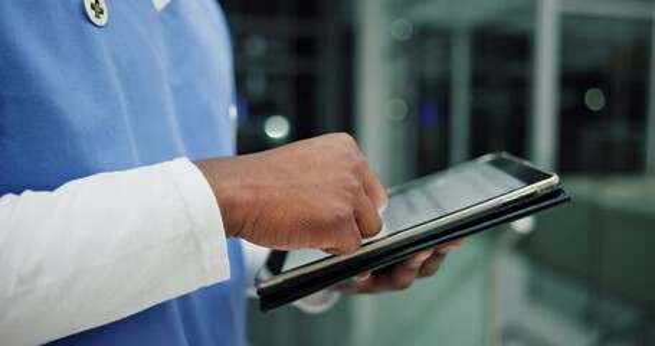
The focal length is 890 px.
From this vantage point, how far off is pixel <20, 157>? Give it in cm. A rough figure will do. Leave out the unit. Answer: 57
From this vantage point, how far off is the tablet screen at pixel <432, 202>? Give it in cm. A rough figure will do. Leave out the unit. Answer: 69
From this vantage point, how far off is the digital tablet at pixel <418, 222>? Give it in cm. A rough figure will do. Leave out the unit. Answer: 63
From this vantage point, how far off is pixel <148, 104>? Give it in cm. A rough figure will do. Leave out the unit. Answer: 66
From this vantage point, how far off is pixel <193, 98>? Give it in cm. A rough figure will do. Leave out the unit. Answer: 74
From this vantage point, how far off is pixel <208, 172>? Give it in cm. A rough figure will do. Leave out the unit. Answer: 56
